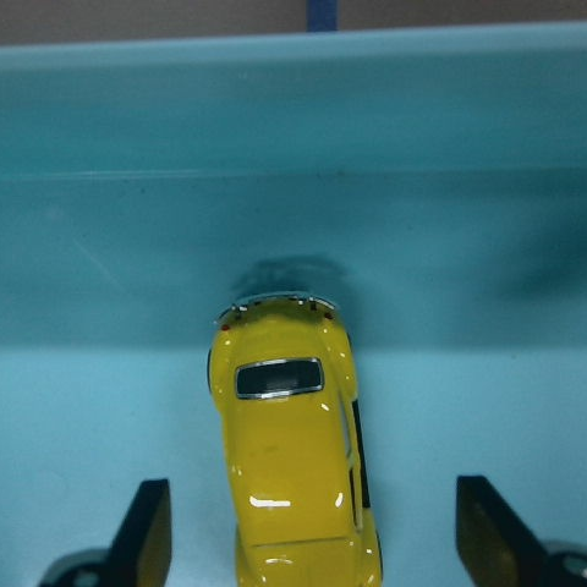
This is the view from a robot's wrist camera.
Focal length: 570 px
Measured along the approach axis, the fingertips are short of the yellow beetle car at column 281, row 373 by 1 cm.
